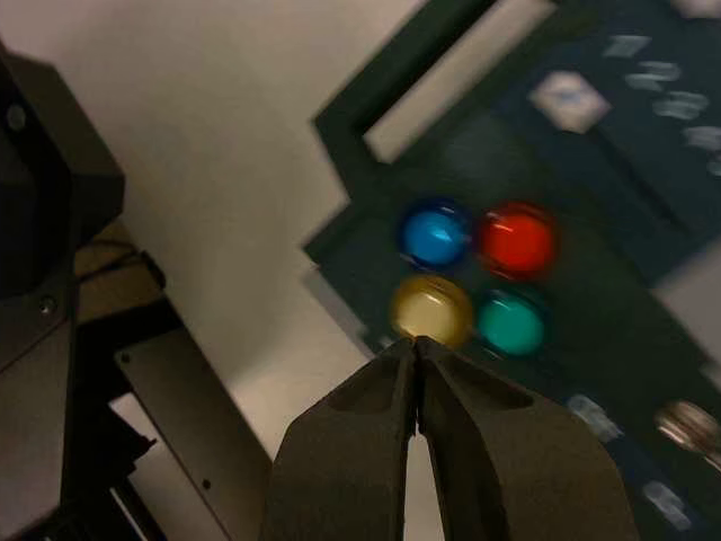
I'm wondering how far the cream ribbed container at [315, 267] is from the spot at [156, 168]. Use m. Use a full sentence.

There isn't a cream ribbed container in this view.

Find the yellow button. Give the pixel, then the depth in m.

[432, 309], 0.199 metres

